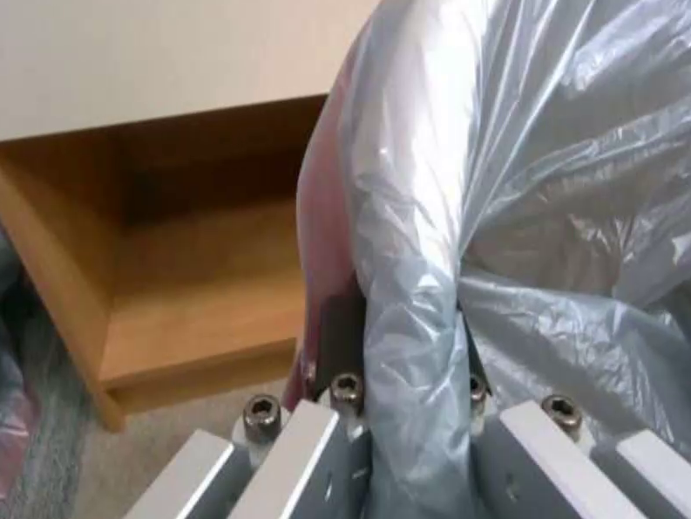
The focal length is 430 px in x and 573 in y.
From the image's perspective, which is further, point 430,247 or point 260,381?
point 260,381

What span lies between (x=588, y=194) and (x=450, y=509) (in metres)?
0.121

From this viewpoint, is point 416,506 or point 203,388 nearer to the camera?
point 416,506

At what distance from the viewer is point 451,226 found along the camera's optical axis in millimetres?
98

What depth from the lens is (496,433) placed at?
8.9cm

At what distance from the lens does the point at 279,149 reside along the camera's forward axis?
2.242 ft

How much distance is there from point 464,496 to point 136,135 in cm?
65.0

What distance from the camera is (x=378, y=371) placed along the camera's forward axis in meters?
0.095

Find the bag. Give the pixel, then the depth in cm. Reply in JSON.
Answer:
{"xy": [535, 181], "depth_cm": 16.1}

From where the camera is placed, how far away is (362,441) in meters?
0.095

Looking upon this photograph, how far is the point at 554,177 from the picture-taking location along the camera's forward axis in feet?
0.530

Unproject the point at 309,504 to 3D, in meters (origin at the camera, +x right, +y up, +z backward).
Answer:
(-0.007, -0.034, -0.078)

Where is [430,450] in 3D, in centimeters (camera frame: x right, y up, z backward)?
(1.8, -3.0, -9.0)

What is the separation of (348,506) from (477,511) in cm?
2.9

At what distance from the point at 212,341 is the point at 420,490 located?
41.5cm

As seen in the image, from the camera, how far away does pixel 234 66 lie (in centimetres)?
30.1

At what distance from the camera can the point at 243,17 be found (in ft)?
0.934
